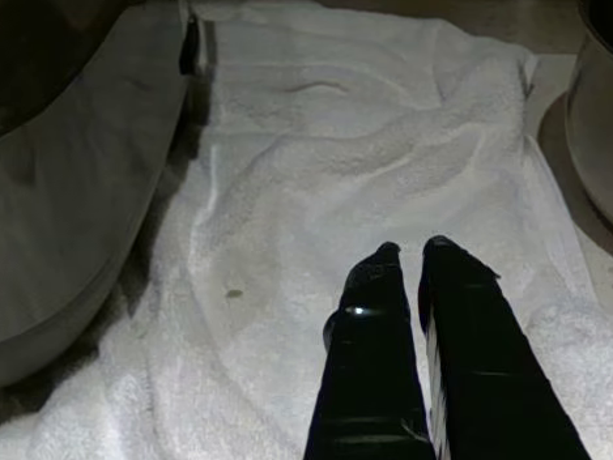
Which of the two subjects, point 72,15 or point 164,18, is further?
point 164,18

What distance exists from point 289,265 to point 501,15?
0.32m

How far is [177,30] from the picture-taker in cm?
46.4

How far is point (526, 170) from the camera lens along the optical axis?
51.8 cm

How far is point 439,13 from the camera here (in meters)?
0.66

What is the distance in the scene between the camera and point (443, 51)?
0.61 m

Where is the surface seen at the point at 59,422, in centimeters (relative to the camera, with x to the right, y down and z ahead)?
(-11.1, 8.7, 37.5)

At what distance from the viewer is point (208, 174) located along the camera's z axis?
0.51m

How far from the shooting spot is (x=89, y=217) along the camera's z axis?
353mm

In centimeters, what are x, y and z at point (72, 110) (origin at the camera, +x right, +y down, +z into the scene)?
(-8.9, -4.4, 32.7)

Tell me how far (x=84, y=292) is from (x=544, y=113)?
33.8cm

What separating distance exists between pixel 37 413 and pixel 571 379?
24.0 cm

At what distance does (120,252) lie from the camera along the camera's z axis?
1.261 feet

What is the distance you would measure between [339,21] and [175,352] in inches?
12.79

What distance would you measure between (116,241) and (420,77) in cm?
29.1

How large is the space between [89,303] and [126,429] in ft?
0.19

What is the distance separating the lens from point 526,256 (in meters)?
0.46

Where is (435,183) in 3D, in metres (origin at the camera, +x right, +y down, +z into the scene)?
(0.078, -0.028, 0.514)

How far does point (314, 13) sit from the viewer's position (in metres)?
0.64
